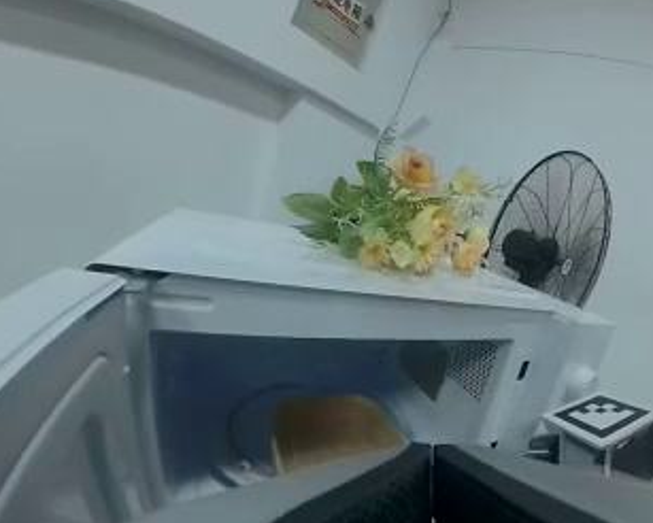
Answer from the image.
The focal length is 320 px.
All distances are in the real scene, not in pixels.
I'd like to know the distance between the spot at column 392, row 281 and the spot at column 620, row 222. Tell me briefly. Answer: Estimated: 59.8 inches.
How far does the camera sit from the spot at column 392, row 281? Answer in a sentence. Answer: I'd say 9.0 inches.
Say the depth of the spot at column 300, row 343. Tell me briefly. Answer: Maybe 18.7 inches.
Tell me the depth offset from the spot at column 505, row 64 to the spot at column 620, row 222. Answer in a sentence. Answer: I'd say -14.8 inches.
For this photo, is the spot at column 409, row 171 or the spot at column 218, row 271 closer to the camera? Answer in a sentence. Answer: Pretty sure it's the spot at column 218, row 271.
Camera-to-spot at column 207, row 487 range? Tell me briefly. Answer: Around 10.3 inches.
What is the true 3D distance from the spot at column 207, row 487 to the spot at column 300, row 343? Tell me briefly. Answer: Around 9.5 inches.
